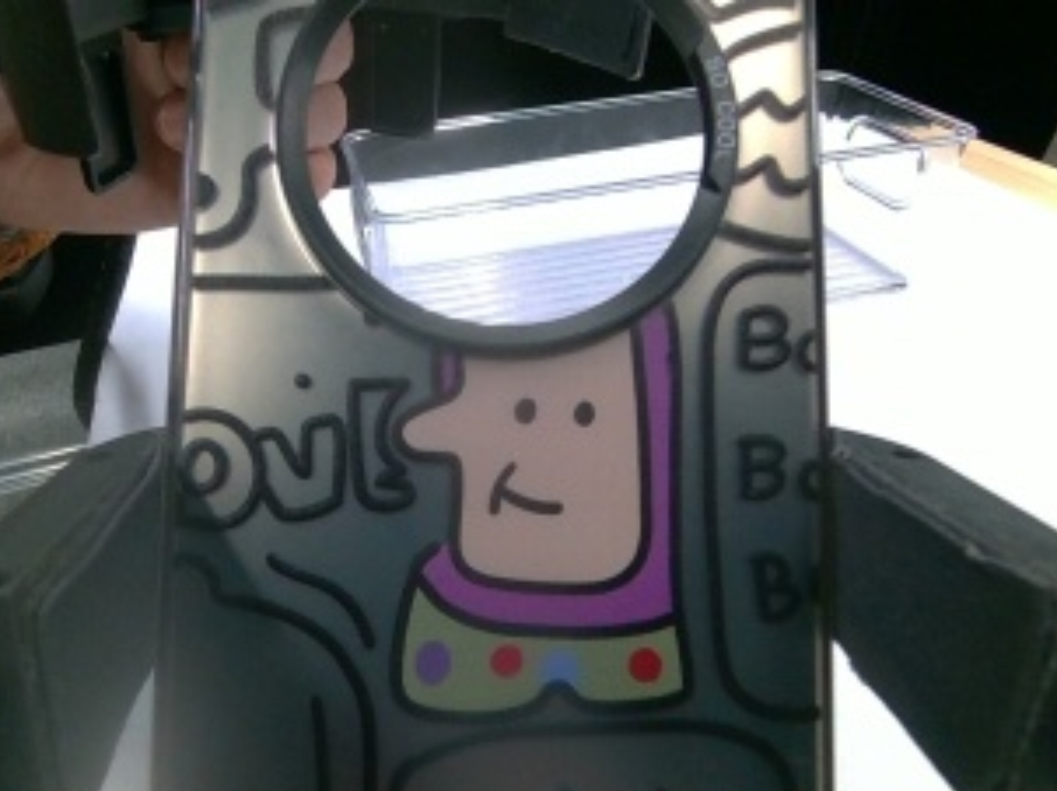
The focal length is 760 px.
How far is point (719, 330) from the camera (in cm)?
7.9
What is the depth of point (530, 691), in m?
0.074
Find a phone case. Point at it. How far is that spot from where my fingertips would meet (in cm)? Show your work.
Where the fingertips would meet: pixel (482, 463), depth ≈ 11.2 cm
Phone case: pixel (498, 638), depth ≈ 7.5 cm
Forward = object depth − fingertip depth = 7.5 − 11.2 = -3.7 cm
Right of the fingertips ≈ -0.1 cm
Down from the fingertips ≈ 1.5 cm
Straight-line distance = √(forward² + right² + down²) = √((-3.7)² + (-0.1)² + 1.5²) = 4.0 cm
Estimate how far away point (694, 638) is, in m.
0.074
